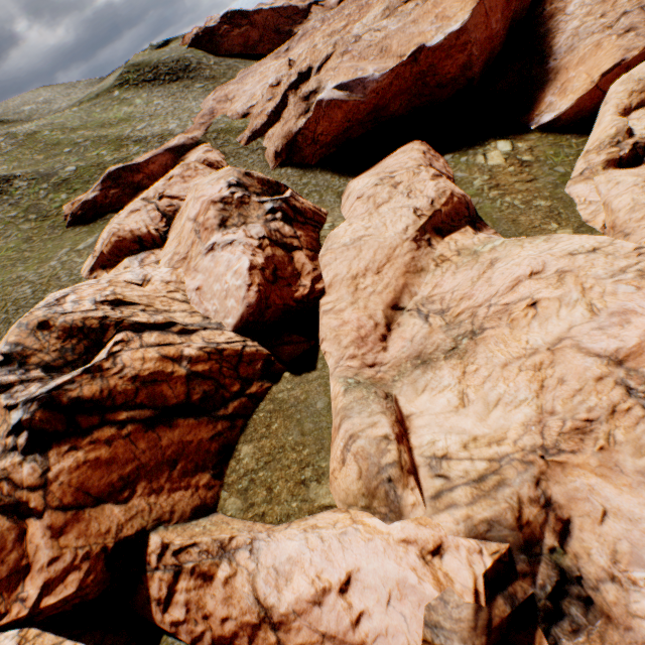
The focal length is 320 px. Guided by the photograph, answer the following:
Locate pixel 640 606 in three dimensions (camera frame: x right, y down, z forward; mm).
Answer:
(10037, 8955, 10180)

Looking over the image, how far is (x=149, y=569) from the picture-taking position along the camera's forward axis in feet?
42.5

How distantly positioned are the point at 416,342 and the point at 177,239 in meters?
20.2

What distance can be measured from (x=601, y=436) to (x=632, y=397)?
179 centimetres

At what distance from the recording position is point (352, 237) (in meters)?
22.6

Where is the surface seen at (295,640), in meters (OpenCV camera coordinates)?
(-0.96, 11.39, 11.55)

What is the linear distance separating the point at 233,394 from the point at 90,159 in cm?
4175

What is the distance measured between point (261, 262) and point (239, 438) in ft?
33.8

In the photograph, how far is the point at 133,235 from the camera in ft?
86.6

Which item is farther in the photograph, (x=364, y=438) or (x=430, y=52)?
(x=430, y=52)

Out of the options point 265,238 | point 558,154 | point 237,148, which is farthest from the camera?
point 237,148

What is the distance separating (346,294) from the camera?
2044 cm

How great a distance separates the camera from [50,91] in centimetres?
7306

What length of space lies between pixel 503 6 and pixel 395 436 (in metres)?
48.2

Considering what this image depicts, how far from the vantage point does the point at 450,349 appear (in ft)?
54.1

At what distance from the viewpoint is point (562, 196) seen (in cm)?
2572

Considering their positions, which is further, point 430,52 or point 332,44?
point 332,44

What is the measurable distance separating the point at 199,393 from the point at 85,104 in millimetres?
70197

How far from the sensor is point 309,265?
863 inches

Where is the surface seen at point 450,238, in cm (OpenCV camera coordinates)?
(869, -569, 2181)

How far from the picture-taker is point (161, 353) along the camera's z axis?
16484 mm

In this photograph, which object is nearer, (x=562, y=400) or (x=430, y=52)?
(x=562, y=400)

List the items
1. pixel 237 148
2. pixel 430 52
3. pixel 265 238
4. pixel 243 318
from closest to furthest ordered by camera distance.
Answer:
pixel 243 318 → pixel 265 238 → pixel 430 52 → pixel 237 148
